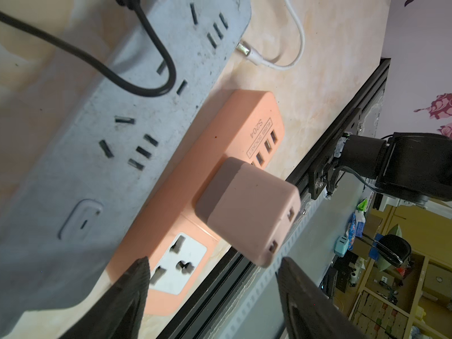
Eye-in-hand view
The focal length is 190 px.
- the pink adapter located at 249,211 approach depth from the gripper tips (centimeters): 1.3
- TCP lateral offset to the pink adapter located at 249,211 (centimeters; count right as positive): 1.9
